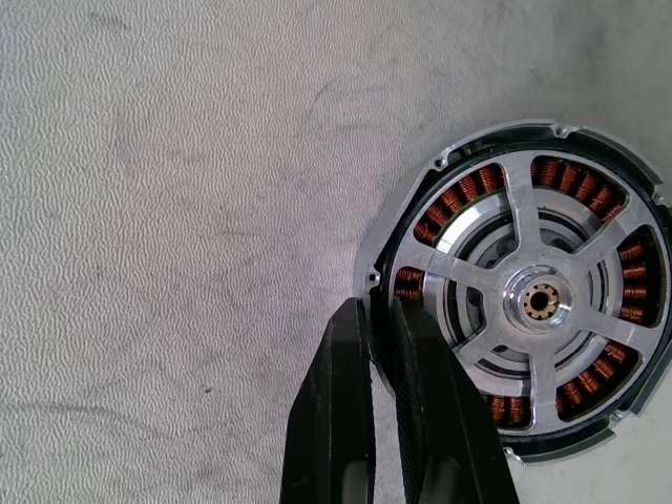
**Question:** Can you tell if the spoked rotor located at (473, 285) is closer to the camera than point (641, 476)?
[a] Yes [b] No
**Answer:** [a]

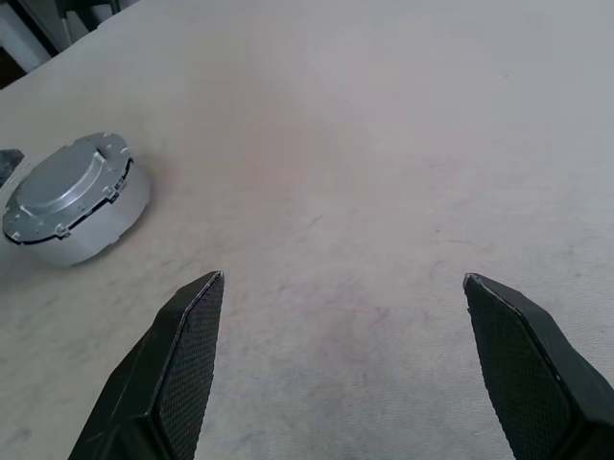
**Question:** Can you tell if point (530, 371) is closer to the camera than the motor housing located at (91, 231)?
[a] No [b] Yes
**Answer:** [b]

